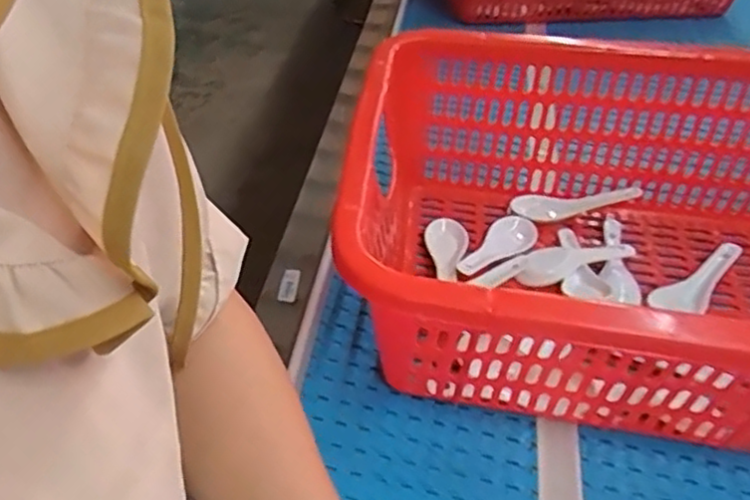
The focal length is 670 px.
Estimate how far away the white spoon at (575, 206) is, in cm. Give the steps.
Edge pixels: (508, 205), (640, 197)
Real size across the view ≈ 13.8 cm
Size in the image = √((640 - 508)² + (205 - 197)²) = 132 px
Distance from the camera = focal length × real size / size in the image = 670 × 13.8 / 132 = 70.0 cm
